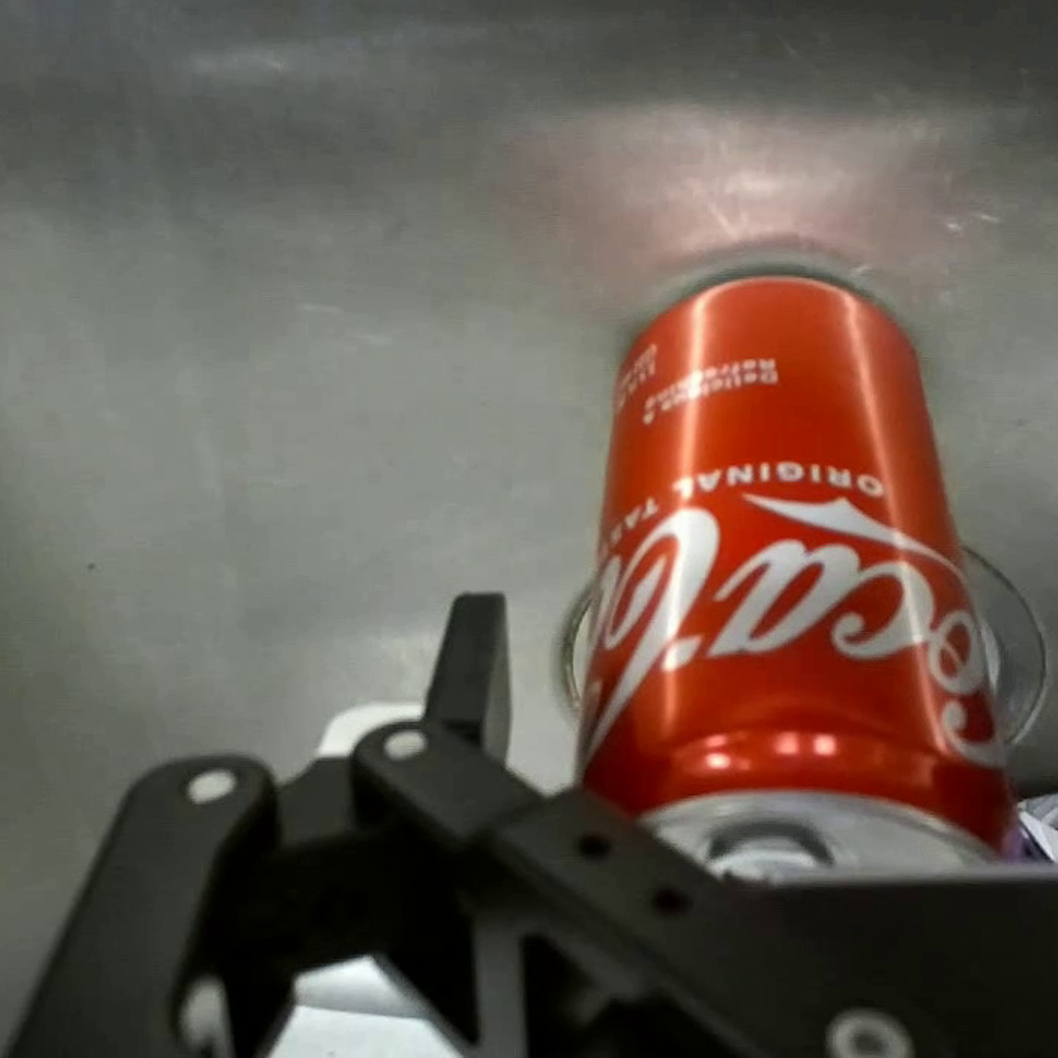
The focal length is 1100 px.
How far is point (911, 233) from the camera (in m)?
0.184
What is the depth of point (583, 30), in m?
0.165
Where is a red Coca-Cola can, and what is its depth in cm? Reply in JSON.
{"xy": [788, 737], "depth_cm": 12.6}
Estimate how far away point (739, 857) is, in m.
0.118
